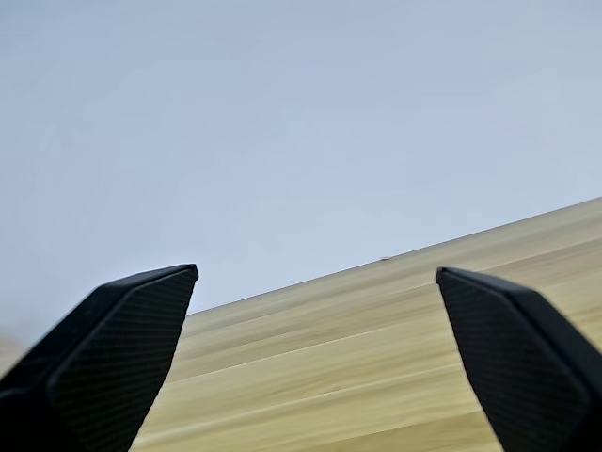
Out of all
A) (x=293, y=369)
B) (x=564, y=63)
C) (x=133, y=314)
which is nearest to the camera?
(x=133, y=314)

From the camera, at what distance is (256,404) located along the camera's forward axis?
0.37 m

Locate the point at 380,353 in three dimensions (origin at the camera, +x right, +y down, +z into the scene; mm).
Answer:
(102, 149, 386)

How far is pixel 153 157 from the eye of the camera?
648 millimetres

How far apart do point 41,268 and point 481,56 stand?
1.14 metres

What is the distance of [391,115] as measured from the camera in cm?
61.0

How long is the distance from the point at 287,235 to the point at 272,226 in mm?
43

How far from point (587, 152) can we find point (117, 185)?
1050mm

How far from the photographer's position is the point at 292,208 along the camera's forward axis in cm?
67.4

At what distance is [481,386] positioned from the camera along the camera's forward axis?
7.3cm

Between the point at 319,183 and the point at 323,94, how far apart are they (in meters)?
0.18

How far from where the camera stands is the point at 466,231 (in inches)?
26.21

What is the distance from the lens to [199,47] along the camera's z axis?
0.58m

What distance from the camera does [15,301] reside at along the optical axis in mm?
766

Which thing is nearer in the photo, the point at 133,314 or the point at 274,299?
the point at 133,314

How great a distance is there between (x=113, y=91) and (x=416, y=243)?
75.2 centimetres

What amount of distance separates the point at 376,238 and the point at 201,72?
1.736ft

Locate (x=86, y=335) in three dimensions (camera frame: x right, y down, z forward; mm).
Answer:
(-41, 17, 53)

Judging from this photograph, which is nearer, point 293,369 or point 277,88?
point 293,369

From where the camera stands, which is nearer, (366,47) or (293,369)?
(293,369)

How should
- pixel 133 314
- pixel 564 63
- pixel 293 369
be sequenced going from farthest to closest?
pixel 564 63, pixel 293 369, pixel 133 314

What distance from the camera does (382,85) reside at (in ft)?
1.95

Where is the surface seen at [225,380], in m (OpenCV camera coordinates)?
(-0.122, 0.210, 0.437)
